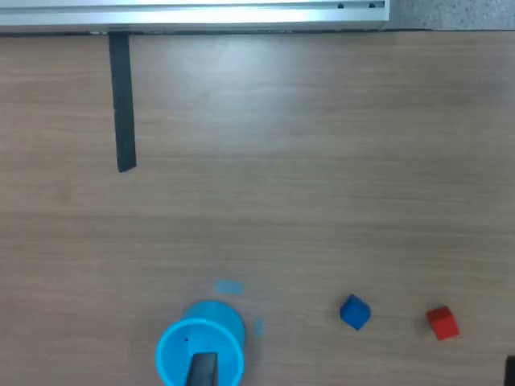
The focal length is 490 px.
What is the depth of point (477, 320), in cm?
58.2
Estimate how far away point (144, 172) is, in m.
0.591
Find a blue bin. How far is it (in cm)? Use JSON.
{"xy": [202, 346], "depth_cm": 62.2}
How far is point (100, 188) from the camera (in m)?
0.600
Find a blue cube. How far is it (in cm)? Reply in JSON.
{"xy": [354, 312], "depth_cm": 57.0}
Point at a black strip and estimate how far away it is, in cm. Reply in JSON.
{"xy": [123, 101], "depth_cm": 57.6}
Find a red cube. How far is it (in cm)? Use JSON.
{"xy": [442, 322], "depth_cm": 56.1}
